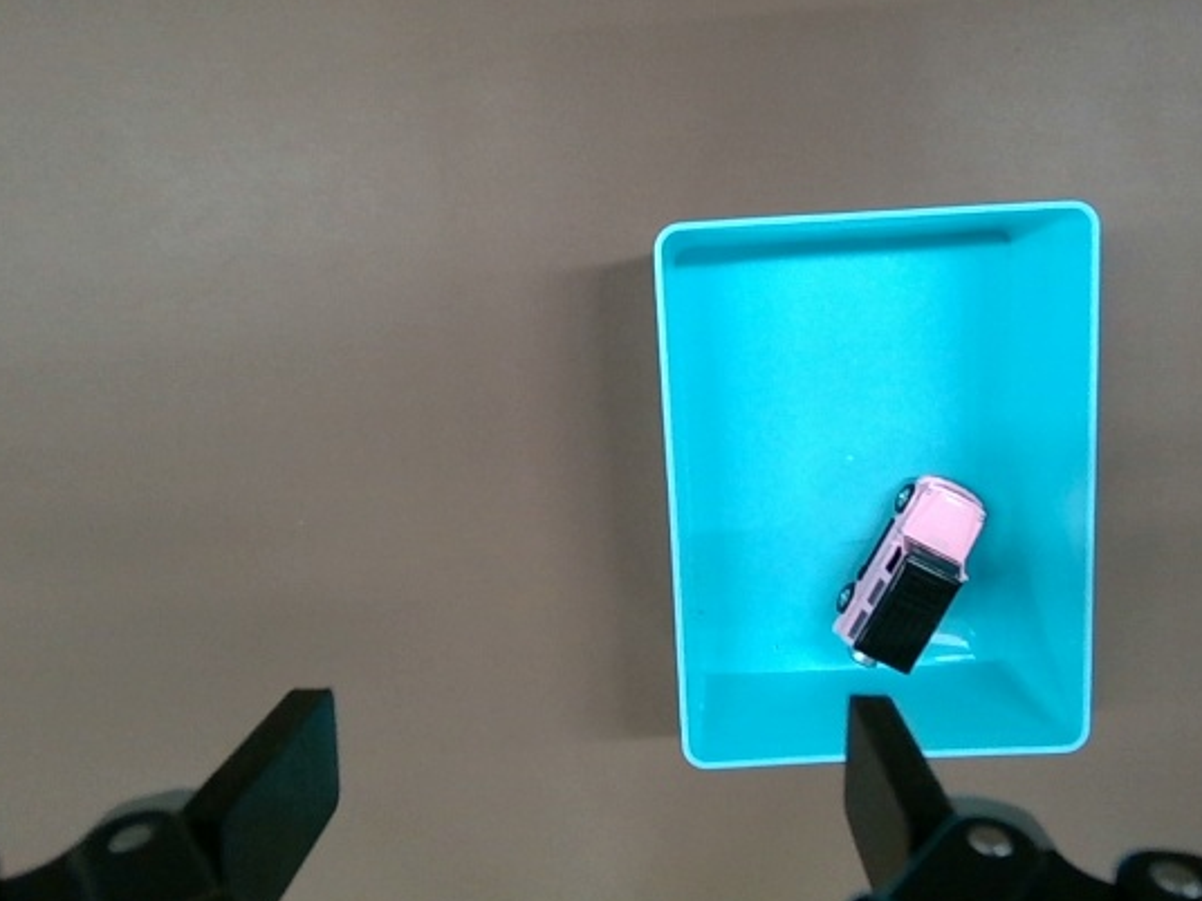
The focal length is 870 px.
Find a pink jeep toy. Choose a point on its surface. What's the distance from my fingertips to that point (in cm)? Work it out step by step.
Where the fingertips would meet: at (600, 713), depth ≈ 16.4 cm
Pink jeep toy: at (893, 606), depth ≈ 53.5 cm
Forward = object depth - fingertip depth = 53.5 - 16.4 = 37.1 cm
Right of the fingertips ≈ 15.7 cm
Down from the fingertips ≈ 6.9 cm
Total distance = sqrt(forward^2 + right^2 + down^2) = sqrt(37.1^2 + 15.7^2 + 6.9^2) = 40.9 cm
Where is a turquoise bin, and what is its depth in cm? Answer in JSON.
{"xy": [848, 355], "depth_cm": 57.3}
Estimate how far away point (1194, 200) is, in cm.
55.0
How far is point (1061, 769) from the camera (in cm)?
60.8
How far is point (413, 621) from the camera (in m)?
0.60
